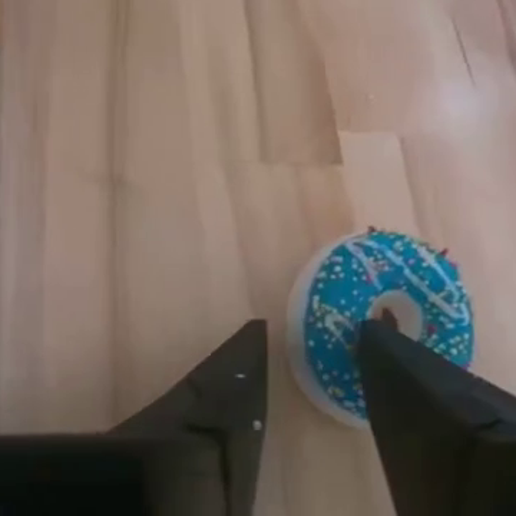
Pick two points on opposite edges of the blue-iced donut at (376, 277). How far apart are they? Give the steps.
Physical size ≈ 4.8 cm
Edge pixels: (292, 366), (458, 271)
Apparent size = √((458 - 292)² + (366 - 271)²) = 191 px
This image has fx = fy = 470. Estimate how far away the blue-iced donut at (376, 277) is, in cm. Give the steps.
Distance = focal length × physical size / apparent size = 470 × 4.8 / 191 = 11.8 cm
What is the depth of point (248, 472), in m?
0.076
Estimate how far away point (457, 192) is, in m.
0.158
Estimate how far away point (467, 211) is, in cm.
15.8
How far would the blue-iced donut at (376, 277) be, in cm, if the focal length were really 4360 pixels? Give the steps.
Distance = focal length × physical size / apparent size = 4360 × 4.8 / 191 = 109.6 cm
